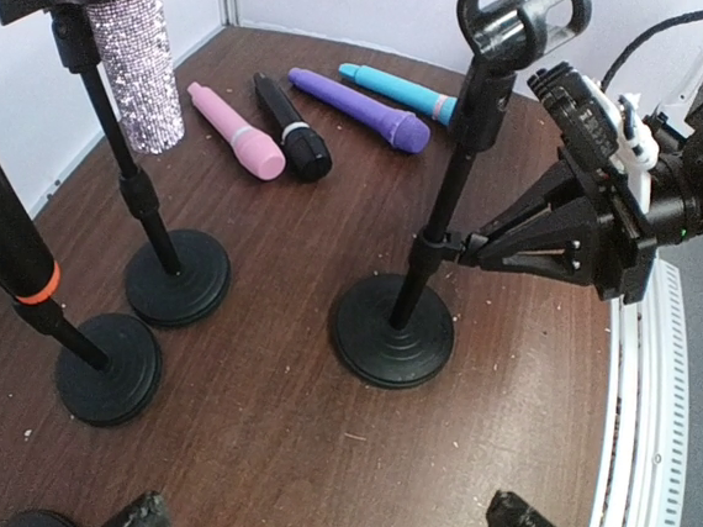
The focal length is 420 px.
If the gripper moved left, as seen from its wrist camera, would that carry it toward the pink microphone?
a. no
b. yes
b
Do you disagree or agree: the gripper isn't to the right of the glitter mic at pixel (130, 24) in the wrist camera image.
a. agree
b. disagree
b
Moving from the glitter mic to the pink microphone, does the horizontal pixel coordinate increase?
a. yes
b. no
a
